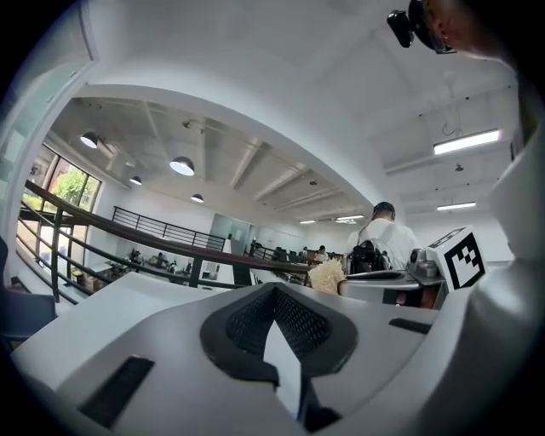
1. Tell me how far it is between the sponge at pixel (327, 277) and the spot at pixel (291, 267).
1.03 m
2. Which is closest to the camera between the spot at pixel (306, 186) and the sponge at pixel (327, 277)?
the sponge at pixel (327, 277)
3. Range to the spot at pixel (203, 239)?
5.90 m
4. dist the spot at pixel (376, 176) to the spot at pixel (203, 239)?
7.04 m
5. How far from the camera would you say the spot at pixel (238, 164) is?
4.59 m
6. How much more remote from the camera is the spot at pixel (301, 199) than the spot at pixel (291, 267)?
4.60 m
7. Find the distance between the spot at pixel (376, 176) and the camera.
2.39 m
8. What is the distance between the spot at pixel (306, 186) and the spot at pixel (165, 211), measured point to point?
6.41 m
